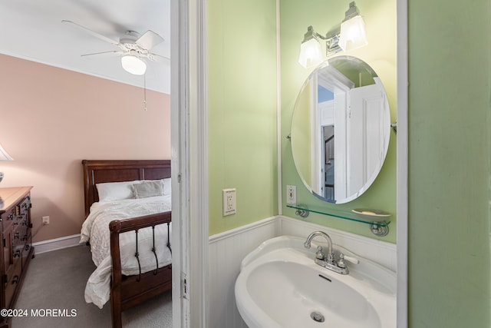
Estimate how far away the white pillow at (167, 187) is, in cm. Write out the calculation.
Endpoints: (166, 178), (168, 194)
Actual span ≈ 29.6 cm
Span in the image = √((168 - 166)² + (194 - 178)²) = 16 px
Focal length ≈ 200 px
Depth = focal length · actual span / span in the image = 200 · 29.6 / 16 = 370.0 cm
